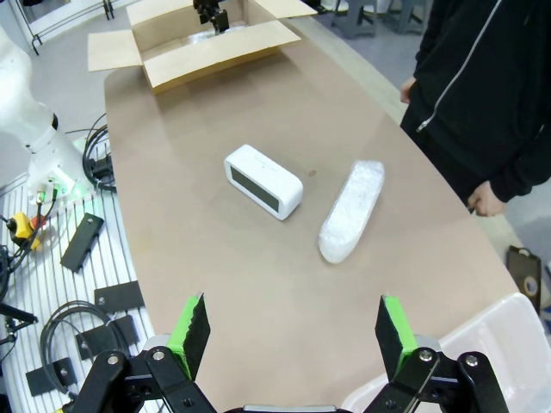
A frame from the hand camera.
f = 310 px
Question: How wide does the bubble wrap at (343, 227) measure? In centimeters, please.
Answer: roughly 5.4 cm

